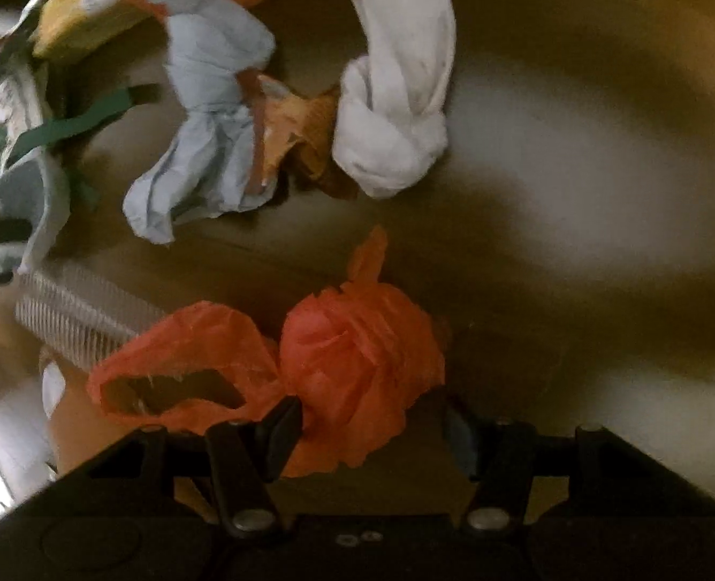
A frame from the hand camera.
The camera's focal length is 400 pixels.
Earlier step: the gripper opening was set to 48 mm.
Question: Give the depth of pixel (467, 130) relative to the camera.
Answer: 15.4 centimetres

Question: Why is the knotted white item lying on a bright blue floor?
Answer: The floor is brown, not blue.

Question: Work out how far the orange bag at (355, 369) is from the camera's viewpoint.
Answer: 14.0 centimetres

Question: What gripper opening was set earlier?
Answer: 48 mm

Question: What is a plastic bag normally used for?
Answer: Carrying things

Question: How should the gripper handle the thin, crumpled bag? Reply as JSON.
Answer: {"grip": "gentle but secure", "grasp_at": "bunched part", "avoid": "tearing the thin material"}

